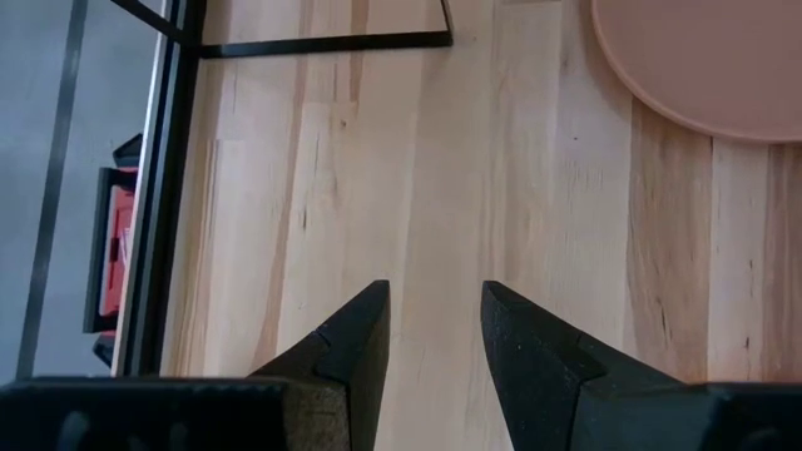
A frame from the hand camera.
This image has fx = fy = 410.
> In this image, how far are the gripper's fingertips from the terracotta plate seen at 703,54?
A: 984 mm B: 1956 mm C: 495 mm D: 249 mm
D
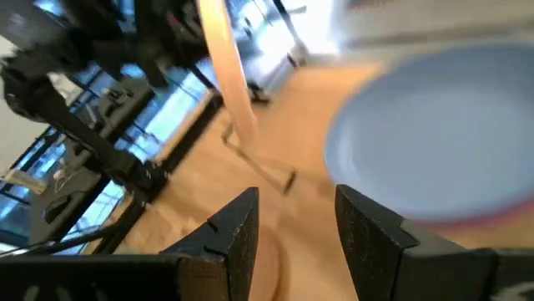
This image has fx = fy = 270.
> In this image, how far are the gripper's fingertips from the blue plate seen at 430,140?
A: 91 mm B: 195 mm
B
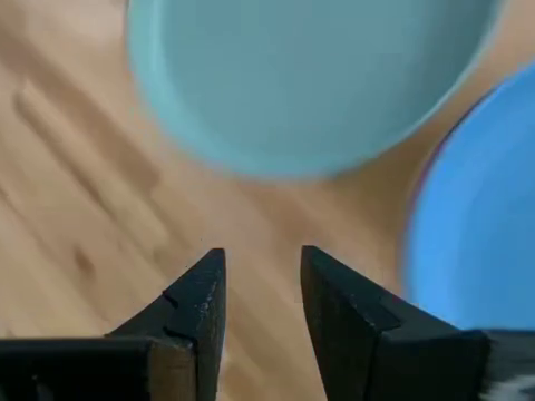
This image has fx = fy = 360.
> In this image, how far are the gripper's fingertips from the blue plate seen at 291,84?
A: 40 mm B: 72 mm C: 132 mm D: 22 mm
C
